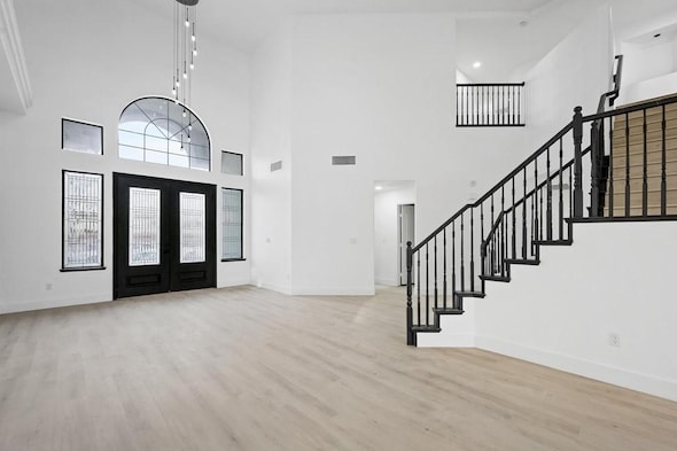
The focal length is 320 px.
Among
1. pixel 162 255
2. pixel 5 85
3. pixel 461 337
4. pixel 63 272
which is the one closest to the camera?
pixel 461 337

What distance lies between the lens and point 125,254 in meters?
6.84

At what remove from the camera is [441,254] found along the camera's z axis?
23.0 ft

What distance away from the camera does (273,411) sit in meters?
2.36

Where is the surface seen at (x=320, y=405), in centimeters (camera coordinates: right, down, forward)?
(-13, 137, 243)

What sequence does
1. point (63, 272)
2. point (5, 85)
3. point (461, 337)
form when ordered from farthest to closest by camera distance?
point (63, 272), point (5, 85), point (461, 337)

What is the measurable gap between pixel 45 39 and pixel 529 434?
29.6 ft

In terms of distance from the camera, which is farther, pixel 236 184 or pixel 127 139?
pixel 236 184

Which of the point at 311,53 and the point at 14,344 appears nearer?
the point at 14,344

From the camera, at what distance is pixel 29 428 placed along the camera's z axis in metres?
2.21

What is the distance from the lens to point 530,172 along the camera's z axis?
22.3 feet

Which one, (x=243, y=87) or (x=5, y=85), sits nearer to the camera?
(x=5, y=85)

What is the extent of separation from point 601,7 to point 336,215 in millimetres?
5693

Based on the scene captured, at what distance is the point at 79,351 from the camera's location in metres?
3.69

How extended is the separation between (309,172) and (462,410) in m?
5.77

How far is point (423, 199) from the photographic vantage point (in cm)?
712

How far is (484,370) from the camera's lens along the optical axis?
9.88 feet

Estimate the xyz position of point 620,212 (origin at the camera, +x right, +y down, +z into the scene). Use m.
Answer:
(3.09, -0.14, 3.45)

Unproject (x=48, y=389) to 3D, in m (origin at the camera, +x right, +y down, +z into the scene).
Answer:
(-2.45, 1.39, 2.78)

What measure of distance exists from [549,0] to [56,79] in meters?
10.1

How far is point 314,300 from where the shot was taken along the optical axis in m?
6.55

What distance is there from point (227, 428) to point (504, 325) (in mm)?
2834

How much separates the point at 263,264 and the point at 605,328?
273 inches
